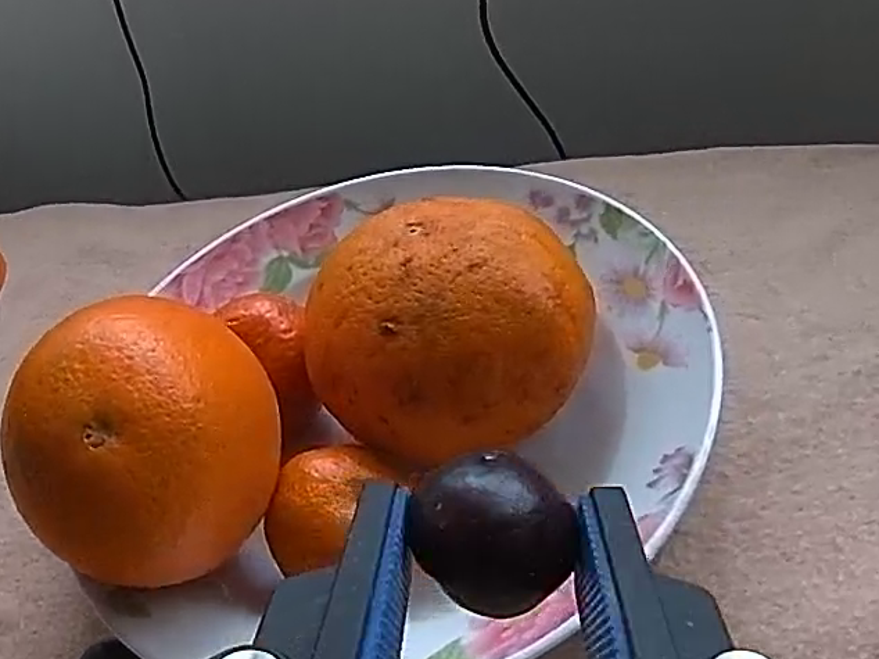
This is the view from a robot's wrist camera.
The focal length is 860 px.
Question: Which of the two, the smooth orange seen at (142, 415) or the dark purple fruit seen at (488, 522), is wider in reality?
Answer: smooth orange

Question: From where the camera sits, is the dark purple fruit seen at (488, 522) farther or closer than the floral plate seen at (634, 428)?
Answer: closer

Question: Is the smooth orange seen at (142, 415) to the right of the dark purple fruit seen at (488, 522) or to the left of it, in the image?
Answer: left

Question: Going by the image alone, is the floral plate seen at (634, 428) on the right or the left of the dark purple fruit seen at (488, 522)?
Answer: right

